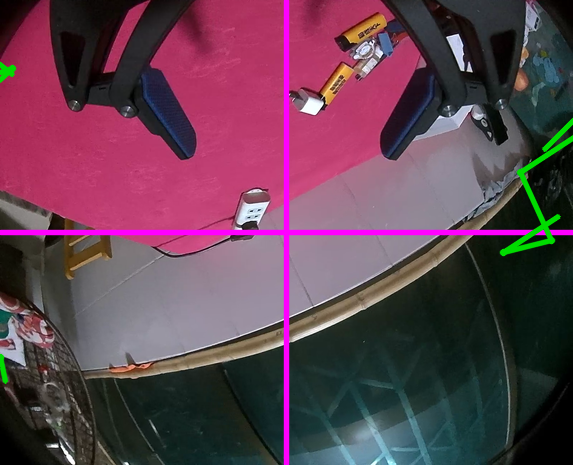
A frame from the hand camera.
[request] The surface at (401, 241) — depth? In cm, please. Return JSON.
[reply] {"result_cm": 43}
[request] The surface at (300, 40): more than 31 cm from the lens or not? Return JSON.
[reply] {"result": false}
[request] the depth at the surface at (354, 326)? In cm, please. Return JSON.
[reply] {"result_cm": 59}
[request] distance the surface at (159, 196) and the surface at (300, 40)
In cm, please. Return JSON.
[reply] {"result_cm": 29}
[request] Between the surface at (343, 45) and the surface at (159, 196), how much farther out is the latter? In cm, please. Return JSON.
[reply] {"result_cm": 10}
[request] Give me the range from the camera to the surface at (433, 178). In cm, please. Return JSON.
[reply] {"result_cm": 44}
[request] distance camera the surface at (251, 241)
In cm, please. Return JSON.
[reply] {"result_cm": 52}
